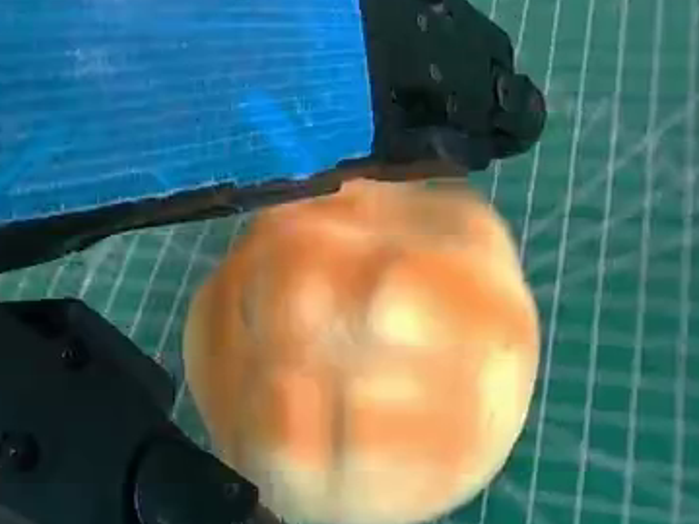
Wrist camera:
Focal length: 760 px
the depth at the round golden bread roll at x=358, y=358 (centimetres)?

13.2 centimetres.

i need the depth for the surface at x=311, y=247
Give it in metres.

0.140 metres.

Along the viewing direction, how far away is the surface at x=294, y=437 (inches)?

5.3 inches.

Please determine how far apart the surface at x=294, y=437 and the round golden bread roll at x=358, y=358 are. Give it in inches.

0.7 inches.

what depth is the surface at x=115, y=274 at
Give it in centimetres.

21.1 centimetres.

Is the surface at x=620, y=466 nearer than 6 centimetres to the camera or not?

No.

